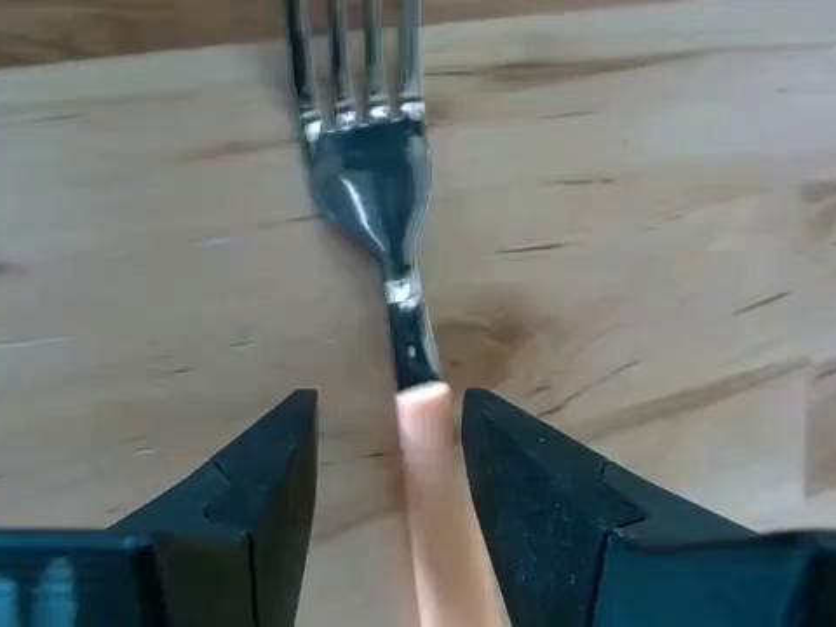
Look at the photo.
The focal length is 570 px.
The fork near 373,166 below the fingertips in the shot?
No.
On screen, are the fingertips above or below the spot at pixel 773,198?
The fingertips appear below the spot at pixel 773,198 in the frame.
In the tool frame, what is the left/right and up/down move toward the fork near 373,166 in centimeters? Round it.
About 1 centimetre to the left and 5 centimetres up.
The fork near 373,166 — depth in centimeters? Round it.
Roughly 10 centimetres from the viewpoint.
